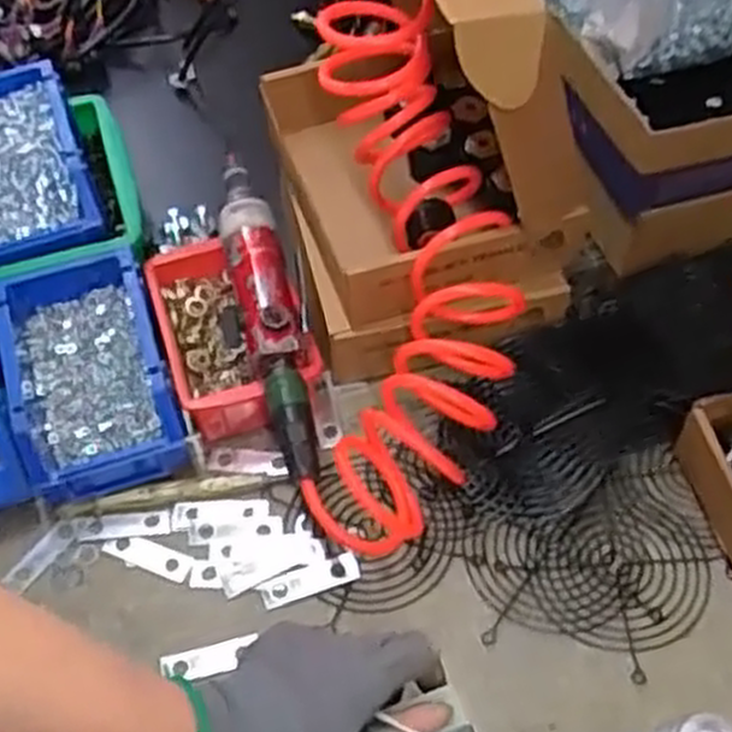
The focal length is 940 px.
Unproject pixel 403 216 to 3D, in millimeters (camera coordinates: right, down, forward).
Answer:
(25, -100, 631)

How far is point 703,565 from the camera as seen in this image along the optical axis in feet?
1.939

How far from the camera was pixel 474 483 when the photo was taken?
0.614 m

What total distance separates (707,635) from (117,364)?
42.4 cm

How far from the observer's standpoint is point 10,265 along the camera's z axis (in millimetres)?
666

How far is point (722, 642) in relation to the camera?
1.841 feet

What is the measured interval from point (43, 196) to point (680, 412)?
0.469 m

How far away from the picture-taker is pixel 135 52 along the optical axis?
2.985 ft

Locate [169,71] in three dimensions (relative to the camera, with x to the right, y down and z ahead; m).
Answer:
(-0.190, -0.284, 0.914)

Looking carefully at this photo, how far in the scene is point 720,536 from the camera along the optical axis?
57.0 centimetres

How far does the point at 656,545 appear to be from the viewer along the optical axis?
599mm

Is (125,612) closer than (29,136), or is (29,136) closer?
(125,612)

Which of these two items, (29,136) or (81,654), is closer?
(81,654)

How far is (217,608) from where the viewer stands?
589 mm

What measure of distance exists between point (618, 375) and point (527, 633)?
186 millimetres

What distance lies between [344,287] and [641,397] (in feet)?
0.684

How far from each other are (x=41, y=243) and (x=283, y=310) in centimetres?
19.5

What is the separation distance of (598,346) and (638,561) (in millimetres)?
155

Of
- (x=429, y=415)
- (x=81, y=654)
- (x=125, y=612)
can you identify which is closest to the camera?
(x=81, y=654)

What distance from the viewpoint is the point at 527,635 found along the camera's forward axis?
570 mm

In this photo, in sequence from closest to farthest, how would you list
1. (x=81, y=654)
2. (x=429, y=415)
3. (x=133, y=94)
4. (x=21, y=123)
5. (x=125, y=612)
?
1. (x=81, y=654)
2. (x=125, y=612)
3. (x=429, y=415)
4. (x=21, y=123)
5. (x=133, y=94)

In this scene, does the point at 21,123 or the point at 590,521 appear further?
the point at 21,123

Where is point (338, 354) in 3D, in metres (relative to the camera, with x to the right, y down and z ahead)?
(-0.019, -0.008, 0.647)
